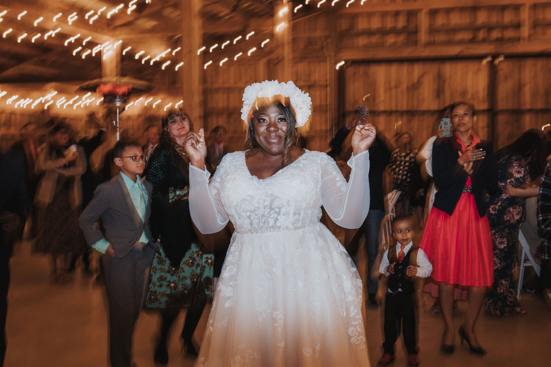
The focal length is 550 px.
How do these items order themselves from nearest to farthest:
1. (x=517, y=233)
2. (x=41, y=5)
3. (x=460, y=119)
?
1. (x=460, y=119)
2. (x=517, y=233)
3. (x=41, y=5)

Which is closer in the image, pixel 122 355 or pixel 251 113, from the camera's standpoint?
pixel 251 113

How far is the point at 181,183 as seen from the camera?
343 centimetres

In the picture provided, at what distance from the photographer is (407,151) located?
6516 millimetres

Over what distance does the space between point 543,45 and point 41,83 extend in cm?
1204

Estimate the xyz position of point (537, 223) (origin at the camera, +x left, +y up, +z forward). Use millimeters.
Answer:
(-1935, -296, 4043)

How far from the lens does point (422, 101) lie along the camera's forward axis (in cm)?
1218

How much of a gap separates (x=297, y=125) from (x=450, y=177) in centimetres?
157

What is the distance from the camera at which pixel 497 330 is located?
14.0ft

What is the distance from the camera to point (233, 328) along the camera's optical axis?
219cm

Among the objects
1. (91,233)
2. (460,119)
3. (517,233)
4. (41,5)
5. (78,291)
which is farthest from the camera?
(41,5)

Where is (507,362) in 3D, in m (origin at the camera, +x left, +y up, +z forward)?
(-1.53, -1.18, 3.61)

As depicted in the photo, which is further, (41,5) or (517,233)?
(41,5)

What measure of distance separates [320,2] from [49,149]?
679 centimetres

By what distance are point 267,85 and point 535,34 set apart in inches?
427

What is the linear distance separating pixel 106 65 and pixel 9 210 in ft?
24.4

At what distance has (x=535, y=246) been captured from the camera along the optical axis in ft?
17.0

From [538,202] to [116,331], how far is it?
291cm

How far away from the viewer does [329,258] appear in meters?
2.30

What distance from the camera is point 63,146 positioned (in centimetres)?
579

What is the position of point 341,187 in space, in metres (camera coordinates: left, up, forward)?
(-0.28, -0.02, 2.32)

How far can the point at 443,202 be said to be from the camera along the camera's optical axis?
12.0ft
